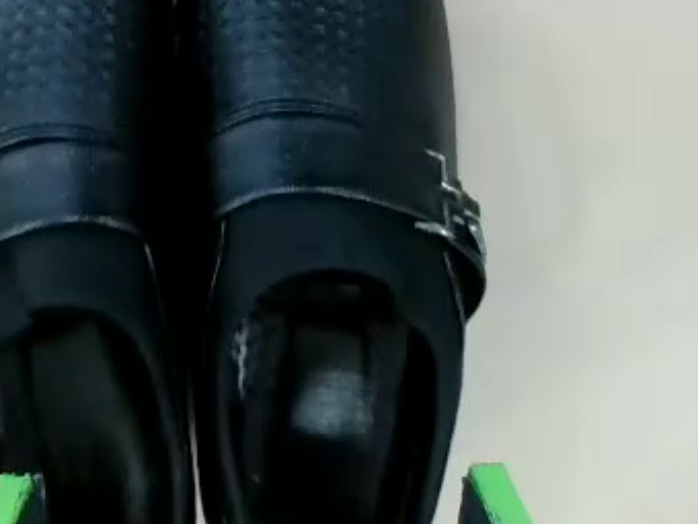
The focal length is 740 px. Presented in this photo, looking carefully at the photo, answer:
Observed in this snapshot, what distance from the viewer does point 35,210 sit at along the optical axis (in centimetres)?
15.1

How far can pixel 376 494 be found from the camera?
183 millimetres

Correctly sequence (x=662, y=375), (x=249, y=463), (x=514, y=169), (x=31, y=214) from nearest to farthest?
(x=31, y=214)
(x=249, y=463)
(x=514, y=169)
(x=662, y=375)

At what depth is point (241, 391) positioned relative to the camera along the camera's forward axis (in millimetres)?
165

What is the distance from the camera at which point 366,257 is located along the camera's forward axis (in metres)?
0.158

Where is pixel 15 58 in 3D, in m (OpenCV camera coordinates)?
(-0.080, -0.050, 0.164)

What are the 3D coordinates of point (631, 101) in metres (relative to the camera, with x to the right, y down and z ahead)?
(0.112, -0.062, 0.275)

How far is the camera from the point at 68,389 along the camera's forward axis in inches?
6.21

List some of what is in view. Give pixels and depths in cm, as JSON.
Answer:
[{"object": "shoes", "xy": [311, 44], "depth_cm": 17.7}]

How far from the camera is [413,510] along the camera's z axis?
7.34 inches

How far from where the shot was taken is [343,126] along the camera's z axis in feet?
0.562

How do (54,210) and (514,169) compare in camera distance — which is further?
(514,169)

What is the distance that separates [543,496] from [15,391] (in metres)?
0.225

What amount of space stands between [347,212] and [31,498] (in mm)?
87

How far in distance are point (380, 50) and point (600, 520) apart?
9.27 inches

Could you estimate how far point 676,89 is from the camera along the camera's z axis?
0.279m

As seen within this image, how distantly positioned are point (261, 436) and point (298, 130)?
0.072 metres

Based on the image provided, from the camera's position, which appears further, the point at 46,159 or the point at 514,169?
the point at 514,169
